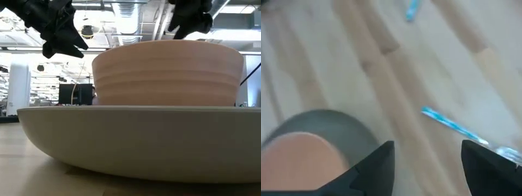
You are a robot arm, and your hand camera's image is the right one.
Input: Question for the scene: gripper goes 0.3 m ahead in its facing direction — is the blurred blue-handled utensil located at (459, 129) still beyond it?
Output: no
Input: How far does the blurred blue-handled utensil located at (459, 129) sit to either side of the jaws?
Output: right: 6.6 cm
